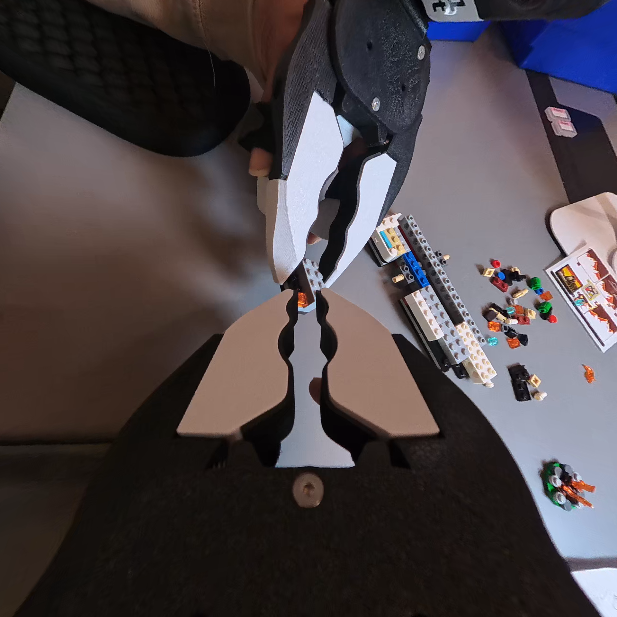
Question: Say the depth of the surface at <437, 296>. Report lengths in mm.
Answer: It's 230mm away.

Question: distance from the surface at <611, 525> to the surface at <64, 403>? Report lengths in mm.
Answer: I get 410mm.

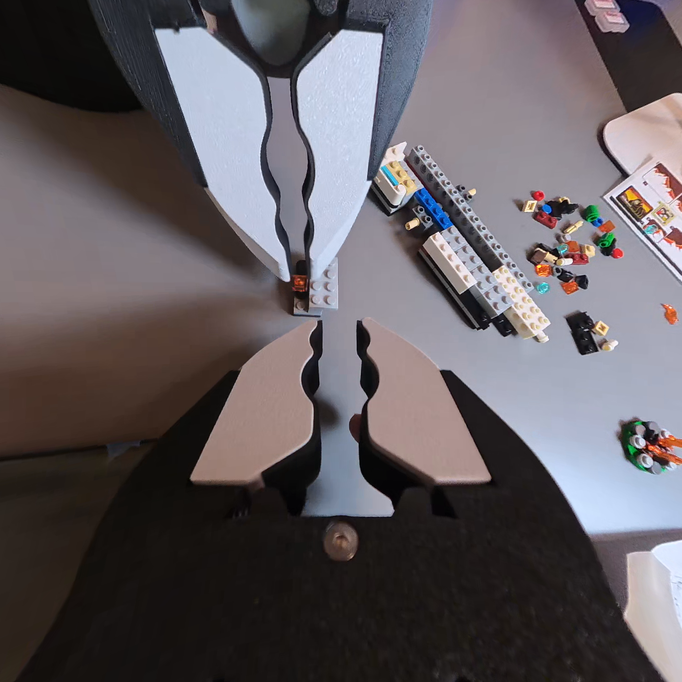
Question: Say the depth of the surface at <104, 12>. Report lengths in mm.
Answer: It's 76mm away.

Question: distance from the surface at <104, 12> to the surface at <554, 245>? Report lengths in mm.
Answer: I get 270mm.

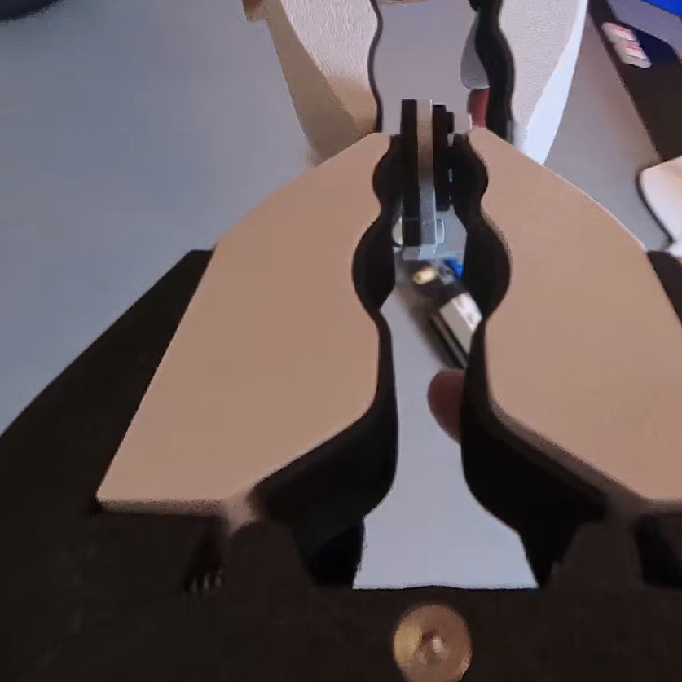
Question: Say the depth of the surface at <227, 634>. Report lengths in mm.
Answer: It's 59mm away.

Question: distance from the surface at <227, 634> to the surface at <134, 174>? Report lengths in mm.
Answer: I get 218mm.

